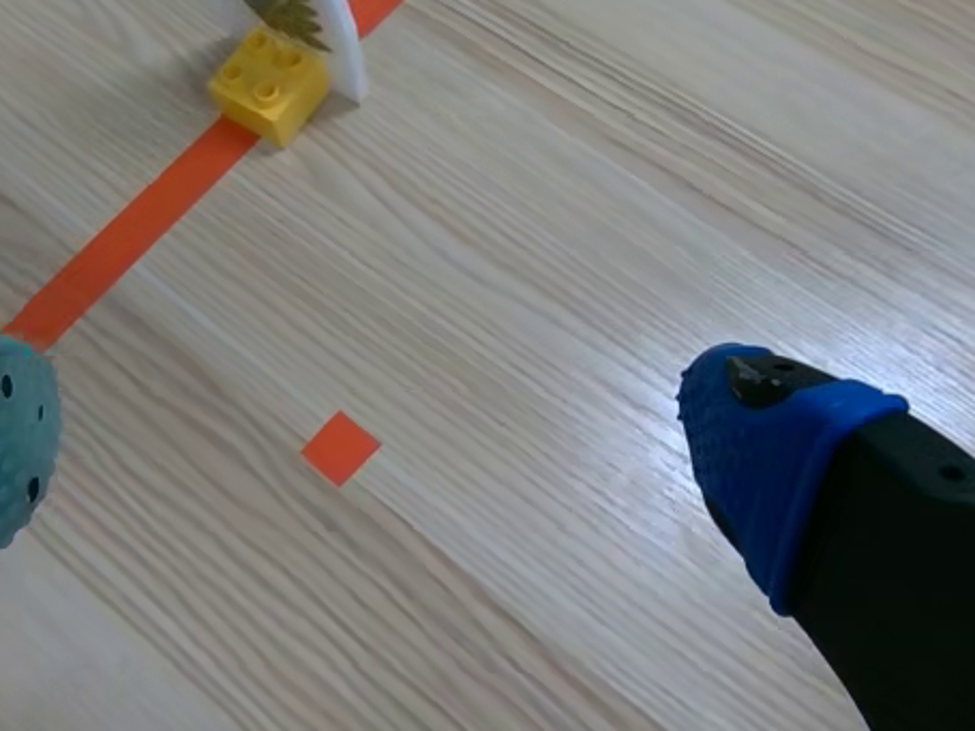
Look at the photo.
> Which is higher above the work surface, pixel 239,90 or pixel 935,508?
Pixel 935,508
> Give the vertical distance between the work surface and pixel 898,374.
0.0 cm
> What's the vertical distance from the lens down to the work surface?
27.5 cm
